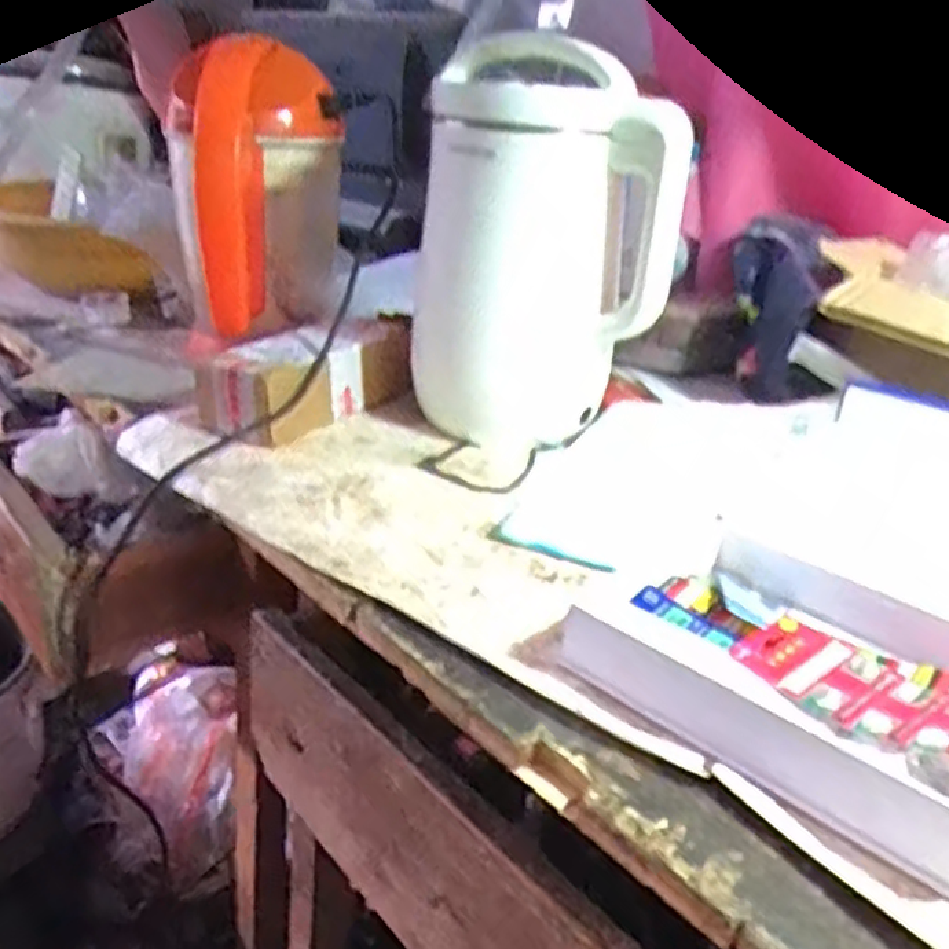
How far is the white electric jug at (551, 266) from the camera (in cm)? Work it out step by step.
Opposite edges: (562, 34), (527, 450)
Physical size ~ 34.1 cm
Size in pixels = sqrt((562 - 527)**2 + (450 - 34)**2) = 417 px
Focal length ~ 890 px
Distance = focal length * physical size / size in pixels = 890 * 34.1 / 417 = 72.8 cm
